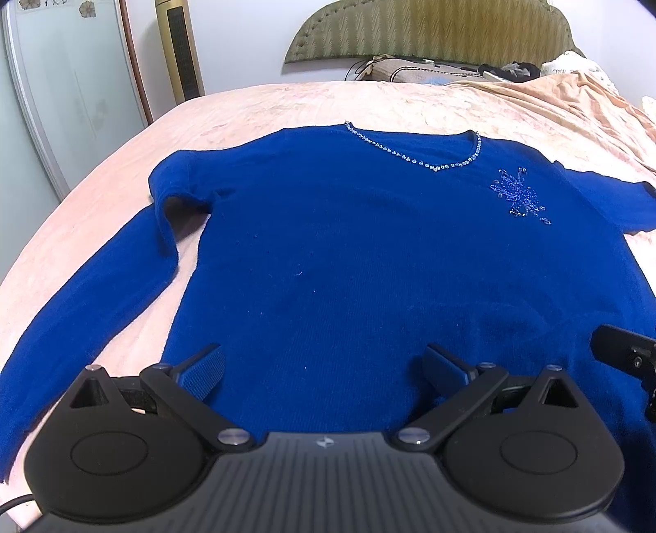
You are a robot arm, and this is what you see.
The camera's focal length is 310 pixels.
Prompt: Am I right that the spot at 289,167 is closer to the camera than the spot at 66,288, or not? Write 1 for yes and 0 for no.
Response: 0

Prompt: farther from camera: the spot at 543,242 or the spot at 425,403?
Response: The spot at 543,242

Prompt: Find how much deeper the spot at 441,224 is than the spot at 407,400 in this image. Give it in inches.
Response: 4 in

Prompt: Measure the spot at 543,242 to the spot at 425,403, straight line. Give it in inches.
Response: 7 in

